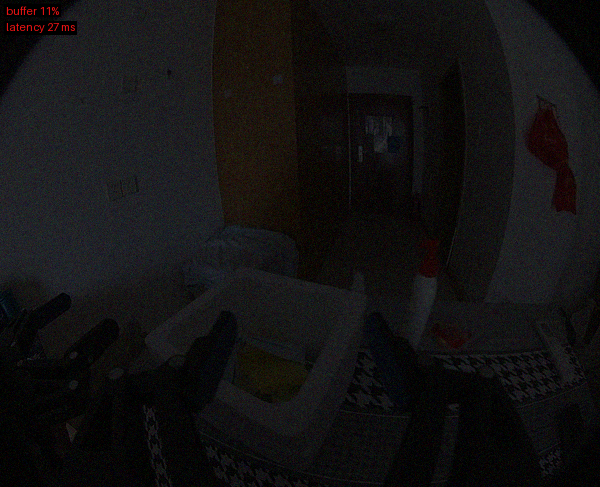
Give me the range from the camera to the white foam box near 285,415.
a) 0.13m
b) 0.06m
a
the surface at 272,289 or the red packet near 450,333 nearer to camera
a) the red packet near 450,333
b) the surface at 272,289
b
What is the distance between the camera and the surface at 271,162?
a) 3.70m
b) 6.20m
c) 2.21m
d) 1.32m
d
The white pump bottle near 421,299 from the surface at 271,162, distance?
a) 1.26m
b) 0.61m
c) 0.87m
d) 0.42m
a
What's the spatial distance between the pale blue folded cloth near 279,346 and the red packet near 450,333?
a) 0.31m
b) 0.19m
a
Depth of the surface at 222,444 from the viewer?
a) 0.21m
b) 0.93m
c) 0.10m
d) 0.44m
a
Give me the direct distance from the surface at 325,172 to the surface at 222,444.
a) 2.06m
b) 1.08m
a
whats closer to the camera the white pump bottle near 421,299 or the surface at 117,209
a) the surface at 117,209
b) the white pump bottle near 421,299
b
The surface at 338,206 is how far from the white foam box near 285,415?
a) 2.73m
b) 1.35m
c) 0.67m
a
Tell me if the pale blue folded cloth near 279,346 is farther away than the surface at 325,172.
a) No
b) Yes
a
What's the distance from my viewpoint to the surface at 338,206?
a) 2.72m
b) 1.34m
a
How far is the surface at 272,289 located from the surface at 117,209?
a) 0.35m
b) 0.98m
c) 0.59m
b
